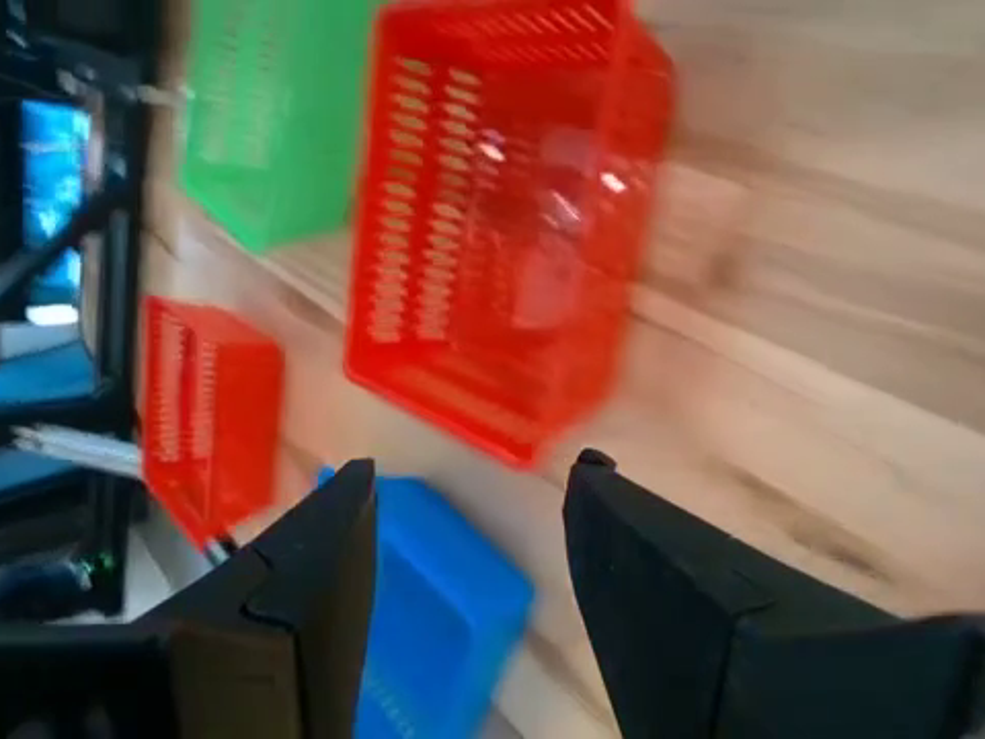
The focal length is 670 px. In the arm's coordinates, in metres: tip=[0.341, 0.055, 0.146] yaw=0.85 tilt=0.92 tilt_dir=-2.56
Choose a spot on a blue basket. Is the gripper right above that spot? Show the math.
Blue basket: at (452, 596)
Where the gripper would land: (841, 388)
Error right in the image ≈ -0.120 m
Error up in the image ≈ -0.099 m
Image right, in the arm's axes = (cos(yaw), sin(yaw)) = (cos(0.85), sin(0.85)) = (0.660, 0.751)
Image up, in the arm's axes = (-sin(yaw), cos(yaw)) = (-0.751, 0.660)
Move = error right × image right + error up × image up = -0.120 × (0.660, 0.751) + (-0.099) × (-0.751, 0.660) = (-0.005, -0.155) m
Goal = tip + move = (0.341, 0.055) + (-0.005, -0.155) = (0.336, -0.100) m
Length of the move = √((-0.005)² + (-0.155)²) = 0.155 m
Lined up (within 0.02 m)? 0.155 ≥ 0.02, so no
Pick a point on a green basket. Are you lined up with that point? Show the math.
Green basket: at (288, 140)
Where the gripper would land: (841, 388)
Error right in the image ≈ -0.226 m
Error up in the image ≈ 0.098 m
Image right, in the arm's axes = (cos(yaw), sin(yaw)) = (cos(0.85), sin(0.85)) = (0.660, 0.751)
Image up, in the arm's axes = (-sin(yaw), cos(yaw)) = (-0.751, 0.660)
Move = error right × image right + error up × image up = -0.226 × (0.660, 0.751) + 0.098 × (-0.751, 0.660) = (-0.223, -0.105) m
Goal = tip + move = (0.341, 0.055) + (-0.223, -0.105) = (0.118, -0.050) m
Length of the move = √((-0.223)² + (-0.105)²) = 0.246 m
Lined up (within 0.02 m)? 0.246 ≥ 0.02, so no
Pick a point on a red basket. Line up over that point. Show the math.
Red basket: at (520, 109)
Where the gripper would land: (841, 388)
Error right in the image ≈ -0.127 m
Error up in the image ≈ 0.103 m
Image right, in the arm's axes = (cos(yaw), sin(yaw)) = (cos(0.85), sin(0.85)) = (0.660, 0.751)
Image up, in the arm's axes = (-sin(yaw), cos(yaw)) = (-0.751, 0.660)
Move = error right × image right + error up × image up = -0.127 × (0.660, 0.751) + 0.103 × (-0.751, 0.660) = (-0.161, -0.027) m
Goal = tip + move = (0.341, 0.055) + (-0.161, -0.027) = (0.180, 0.028) m
Length of the move = √((-0.161)² + (-0.027)²) = 0.163 m
Already lined up (within 0.02 m)? 0.163 ≥ 0.02, so no
